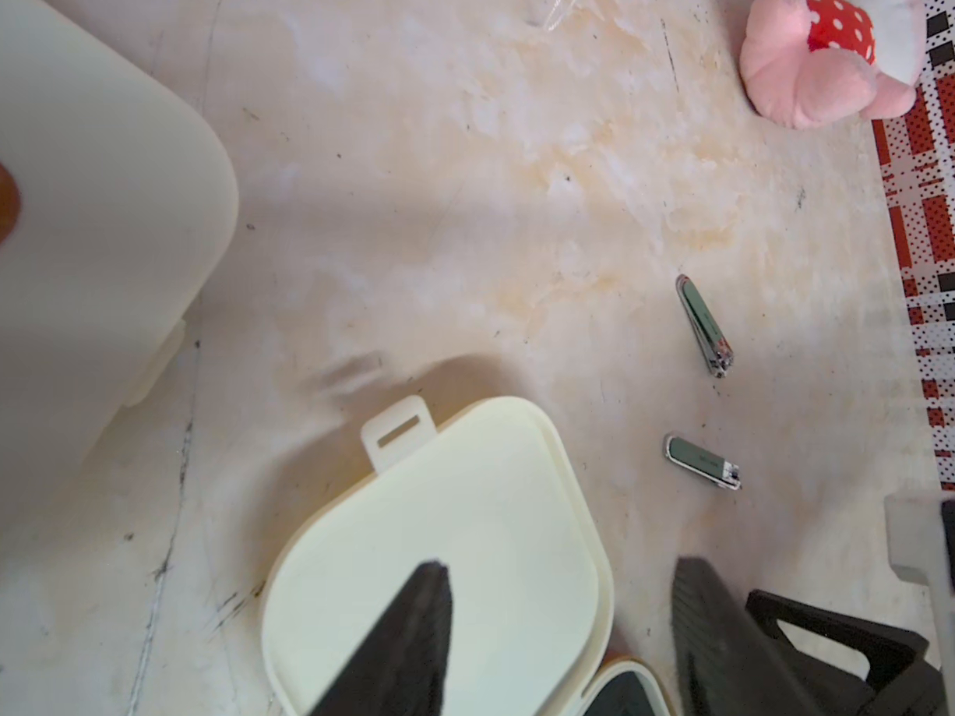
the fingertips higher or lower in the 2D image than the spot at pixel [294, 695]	higher
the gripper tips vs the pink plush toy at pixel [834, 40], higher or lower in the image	lower
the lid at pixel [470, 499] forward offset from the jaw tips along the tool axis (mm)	71
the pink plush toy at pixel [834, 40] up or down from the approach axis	up
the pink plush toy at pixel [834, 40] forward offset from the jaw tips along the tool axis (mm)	296
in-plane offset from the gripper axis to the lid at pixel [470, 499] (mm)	left by 30 and down by 55
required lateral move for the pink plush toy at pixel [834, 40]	right
